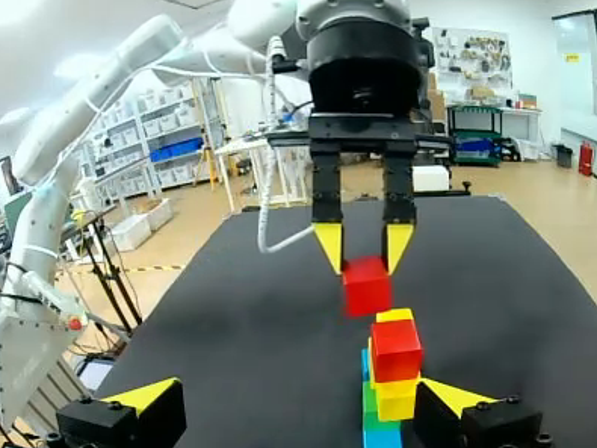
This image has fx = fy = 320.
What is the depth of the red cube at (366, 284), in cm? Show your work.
True span ~ 4.1 cm
Edge pixels: (364, 257), (369, 314)
Span in the image = sqrt((369 - 364)**2 + (314 - 257)**2) = 57 px
Distance = focal length * true span / span in the image = 320 * 4.1 / 57 = 23.0 cm
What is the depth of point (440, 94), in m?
3.06
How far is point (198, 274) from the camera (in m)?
0.55
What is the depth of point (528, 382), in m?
0.26
